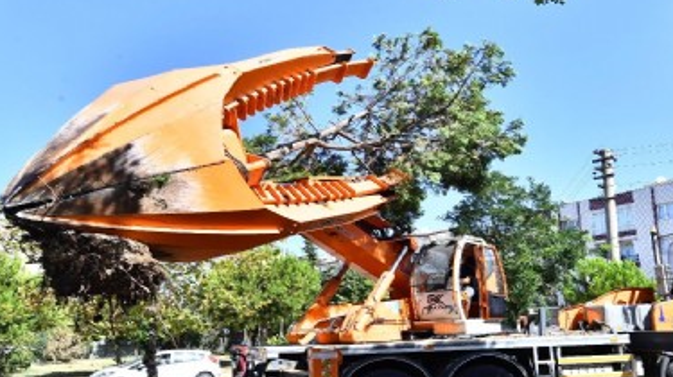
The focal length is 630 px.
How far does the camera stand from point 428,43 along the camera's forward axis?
15.5 meters

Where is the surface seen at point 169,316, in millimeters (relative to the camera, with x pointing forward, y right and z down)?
(16447, -4309, 3347)

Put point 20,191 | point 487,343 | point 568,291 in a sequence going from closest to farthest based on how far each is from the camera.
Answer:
point 20,191
point 487,343
point 568,291

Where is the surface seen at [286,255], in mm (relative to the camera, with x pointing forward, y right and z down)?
(39749, -3127, 4284)

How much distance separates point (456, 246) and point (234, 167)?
472cm

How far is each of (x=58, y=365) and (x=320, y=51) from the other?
173 ft

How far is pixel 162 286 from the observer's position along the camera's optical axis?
9.98 meters

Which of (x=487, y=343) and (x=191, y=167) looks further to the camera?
(x=487, y=343)

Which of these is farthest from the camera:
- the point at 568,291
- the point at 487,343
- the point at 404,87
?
the point at 568,291

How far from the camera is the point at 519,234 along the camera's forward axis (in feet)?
77.4

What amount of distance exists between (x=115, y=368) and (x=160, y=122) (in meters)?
20.5

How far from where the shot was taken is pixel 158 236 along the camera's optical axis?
22.8ft

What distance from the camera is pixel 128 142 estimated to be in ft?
22.3

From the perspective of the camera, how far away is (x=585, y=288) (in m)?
26.4

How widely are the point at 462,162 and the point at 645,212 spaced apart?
41622mm

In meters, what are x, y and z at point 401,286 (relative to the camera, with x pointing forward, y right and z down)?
(11.10, 1.17, 1.76)

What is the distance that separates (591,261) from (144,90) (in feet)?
80.7

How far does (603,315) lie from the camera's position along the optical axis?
37.4 ft

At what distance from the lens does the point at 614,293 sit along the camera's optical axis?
12538mm

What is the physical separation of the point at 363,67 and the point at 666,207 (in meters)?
46.6

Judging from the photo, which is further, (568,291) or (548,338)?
(568,291)

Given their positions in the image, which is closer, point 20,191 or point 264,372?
point 20,191

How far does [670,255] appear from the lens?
13.2 meters
